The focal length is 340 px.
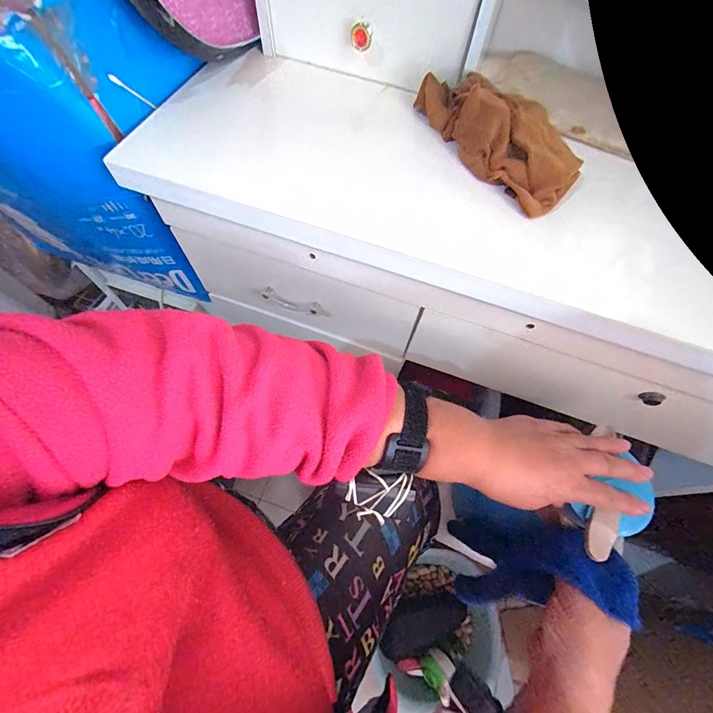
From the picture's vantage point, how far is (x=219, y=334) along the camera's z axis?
0.23m

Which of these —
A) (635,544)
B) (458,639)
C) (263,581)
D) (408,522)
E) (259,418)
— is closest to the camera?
(259,418)

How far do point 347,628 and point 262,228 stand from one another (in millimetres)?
408

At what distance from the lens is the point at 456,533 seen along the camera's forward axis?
1.605 ft

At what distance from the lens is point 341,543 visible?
0.38m

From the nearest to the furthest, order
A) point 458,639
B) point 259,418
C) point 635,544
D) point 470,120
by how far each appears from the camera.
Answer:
point 259,418, point 470,120, point 458,639, point 635,544

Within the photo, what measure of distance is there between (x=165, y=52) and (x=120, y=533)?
1.399ft

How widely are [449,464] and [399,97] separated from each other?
0.40m

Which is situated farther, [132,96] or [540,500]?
[132,96]

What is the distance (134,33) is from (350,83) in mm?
214

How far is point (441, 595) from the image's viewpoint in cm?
70.7

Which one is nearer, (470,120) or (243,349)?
(243,349)

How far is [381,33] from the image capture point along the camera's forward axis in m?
0.37

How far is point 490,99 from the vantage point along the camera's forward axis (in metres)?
0.32

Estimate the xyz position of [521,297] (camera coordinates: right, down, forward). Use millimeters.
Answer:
(138, -50, 288)

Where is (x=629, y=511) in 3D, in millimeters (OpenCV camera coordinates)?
(235, 134, 297)

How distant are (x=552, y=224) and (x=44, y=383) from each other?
495 millimetres

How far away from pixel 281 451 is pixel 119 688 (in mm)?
127

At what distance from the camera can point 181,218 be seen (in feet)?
1.19

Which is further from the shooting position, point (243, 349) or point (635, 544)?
point (635, 544)

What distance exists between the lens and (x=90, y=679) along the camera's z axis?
144 mm

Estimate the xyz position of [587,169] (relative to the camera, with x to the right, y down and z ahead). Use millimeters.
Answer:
(261, -211, 389)

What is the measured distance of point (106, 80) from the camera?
31.4 cm
